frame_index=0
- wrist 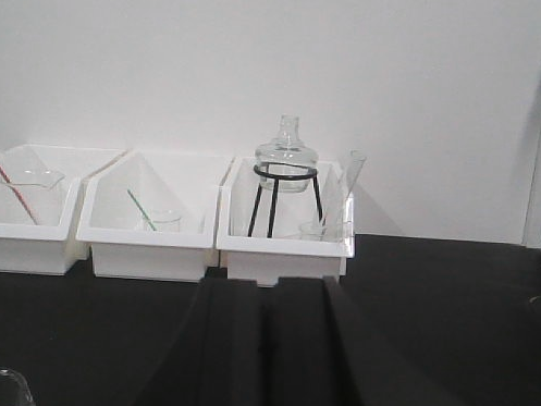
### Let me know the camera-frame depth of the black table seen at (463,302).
~24.3 in.

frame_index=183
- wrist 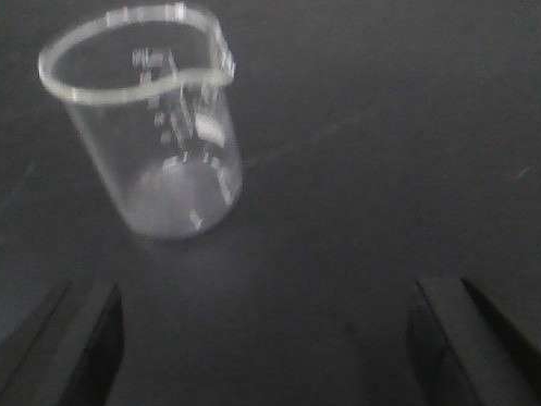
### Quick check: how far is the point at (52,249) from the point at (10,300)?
~0.9 in.

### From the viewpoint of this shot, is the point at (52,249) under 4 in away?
Nope.

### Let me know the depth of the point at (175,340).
~7.3 in.

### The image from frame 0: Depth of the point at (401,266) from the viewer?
~27.8 in.

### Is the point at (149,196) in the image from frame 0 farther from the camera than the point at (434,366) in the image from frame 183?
Yep.

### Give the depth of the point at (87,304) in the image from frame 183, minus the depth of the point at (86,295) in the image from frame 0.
-18.9 in.

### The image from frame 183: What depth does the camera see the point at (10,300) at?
~7.8 in.

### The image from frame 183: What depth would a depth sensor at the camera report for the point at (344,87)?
~9.7 in.

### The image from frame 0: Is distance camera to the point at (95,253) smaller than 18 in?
Nope.

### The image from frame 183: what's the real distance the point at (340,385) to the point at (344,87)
~5.3 in.

